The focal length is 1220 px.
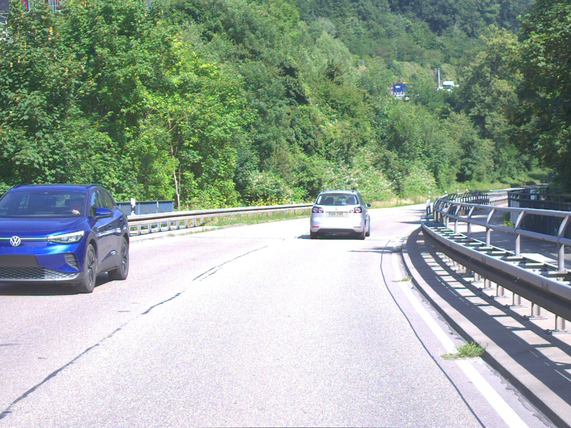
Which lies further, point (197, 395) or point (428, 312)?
point (428, 312)

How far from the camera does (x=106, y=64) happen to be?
43618 millimetres

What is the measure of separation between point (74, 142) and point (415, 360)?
96.7 ft

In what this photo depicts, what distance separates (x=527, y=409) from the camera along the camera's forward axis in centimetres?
851

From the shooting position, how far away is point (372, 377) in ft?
32.4

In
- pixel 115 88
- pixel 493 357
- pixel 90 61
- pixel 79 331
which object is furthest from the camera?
pixel 115 88

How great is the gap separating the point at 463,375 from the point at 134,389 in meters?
2.74

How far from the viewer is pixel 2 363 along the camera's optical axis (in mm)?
10520

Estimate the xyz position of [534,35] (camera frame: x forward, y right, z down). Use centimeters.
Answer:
(2602, 530, -377)

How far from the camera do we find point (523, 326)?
12.6 metres

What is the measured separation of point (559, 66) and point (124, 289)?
1478 cm

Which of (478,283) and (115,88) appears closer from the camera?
(478,283)

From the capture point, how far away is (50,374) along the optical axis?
32.3 ft

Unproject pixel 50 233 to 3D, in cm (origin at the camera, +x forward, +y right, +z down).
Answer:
(1789, -343, 29)

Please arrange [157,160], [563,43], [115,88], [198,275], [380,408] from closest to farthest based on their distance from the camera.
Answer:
[380,408] → [198,275] → [563,43] → [115,88] → [157,160]

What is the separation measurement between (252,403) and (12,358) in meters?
2.90

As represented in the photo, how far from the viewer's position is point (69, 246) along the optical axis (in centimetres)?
1797

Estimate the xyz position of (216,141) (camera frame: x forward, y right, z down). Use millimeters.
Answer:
(60026, -3374, -3529)

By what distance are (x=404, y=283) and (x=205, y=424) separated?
11.8 m

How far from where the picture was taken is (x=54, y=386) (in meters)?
9.28

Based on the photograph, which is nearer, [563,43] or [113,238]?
[113,238]

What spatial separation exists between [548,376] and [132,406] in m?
3.22

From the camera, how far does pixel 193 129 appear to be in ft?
188
